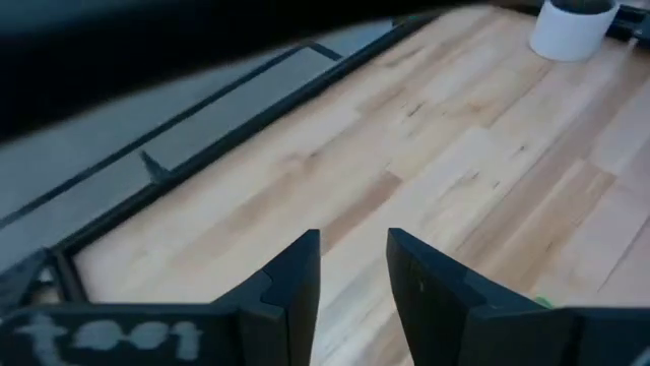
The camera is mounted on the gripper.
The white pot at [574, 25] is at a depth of 492 mm.
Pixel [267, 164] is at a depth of 470 mm.
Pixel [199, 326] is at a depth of 35 mm.
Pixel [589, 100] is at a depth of 477 mm.
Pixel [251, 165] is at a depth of 473 mm.
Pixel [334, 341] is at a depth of 320 mm.
